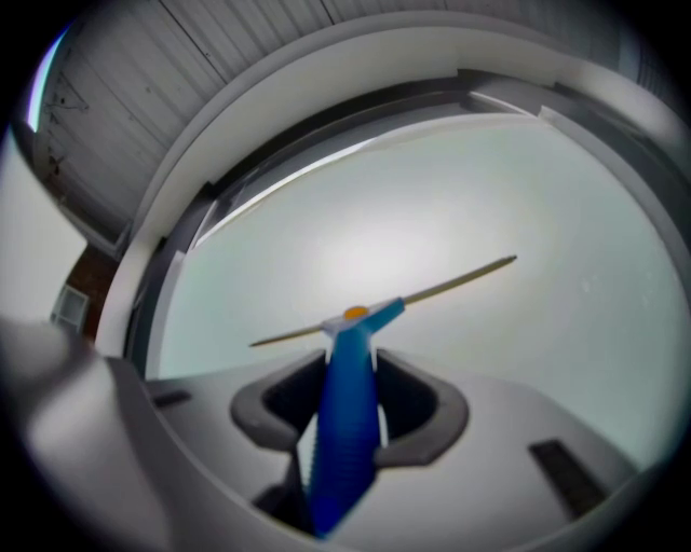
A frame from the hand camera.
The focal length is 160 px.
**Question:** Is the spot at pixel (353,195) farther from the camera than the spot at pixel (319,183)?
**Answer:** no

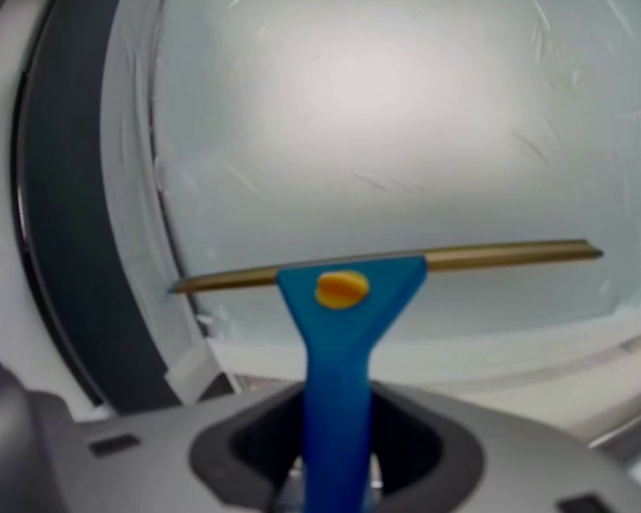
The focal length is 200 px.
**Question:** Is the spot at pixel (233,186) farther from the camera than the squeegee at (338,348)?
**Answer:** yes

